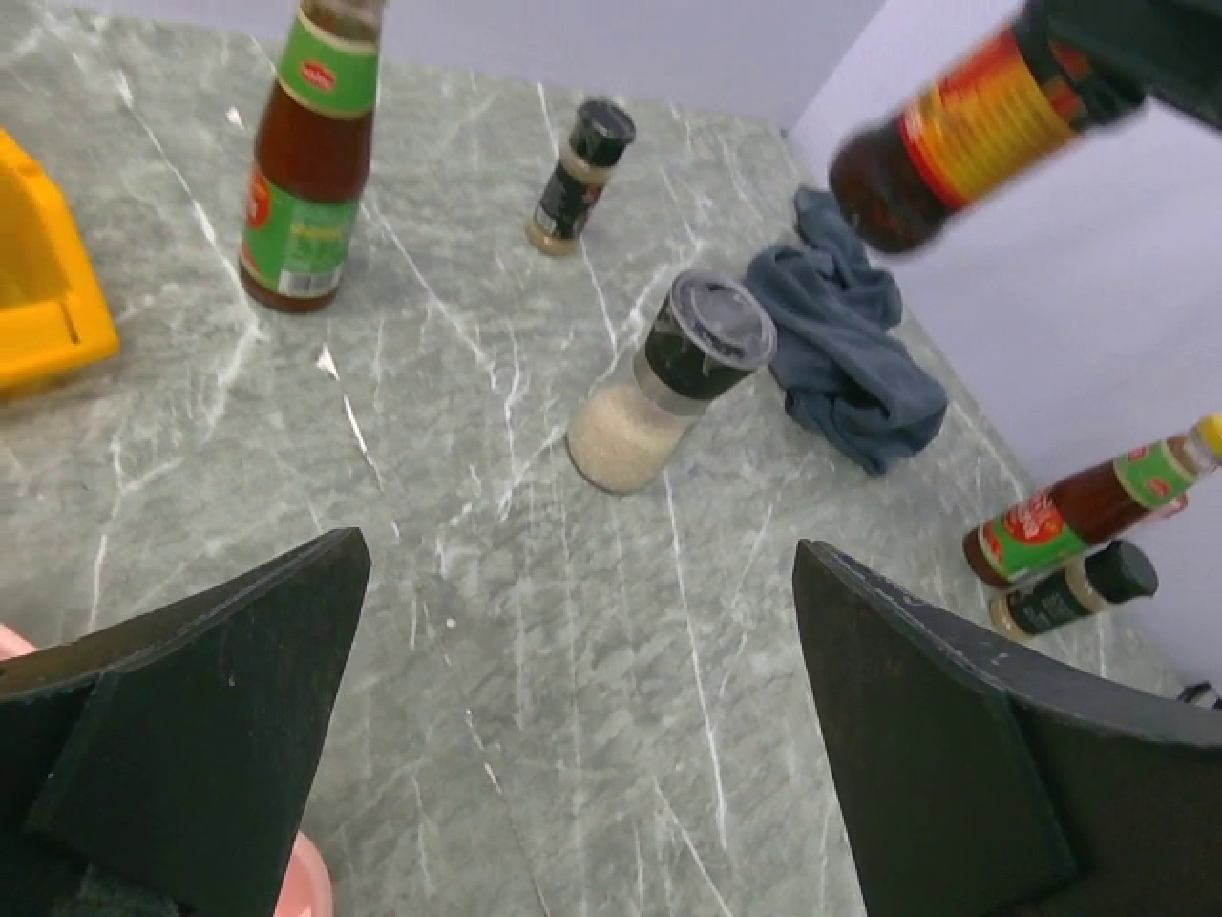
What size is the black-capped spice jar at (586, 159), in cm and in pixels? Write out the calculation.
Physical size ~ 11.1 cm
Edges: (538, 249), (616, 105)
Apparent size = sqrt((616 - 538)**2 + (249 - 105)**2) = 164 px
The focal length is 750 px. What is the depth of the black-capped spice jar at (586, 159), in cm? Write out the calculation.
Distance from the camera = focal length * physical size / apparent size = 750 * 11.1 / 164 = 50.8 cm
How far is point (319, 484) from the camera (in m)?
0.370
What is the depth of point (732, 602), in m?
0.452
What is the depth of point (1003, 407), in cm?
74.6
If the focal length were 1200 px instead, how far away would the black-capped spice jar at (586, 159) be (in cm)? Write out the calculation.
Distance from the camera = focal length * physical size / apparent size = 1200 * 11.1 / 164 = 81.2 cm
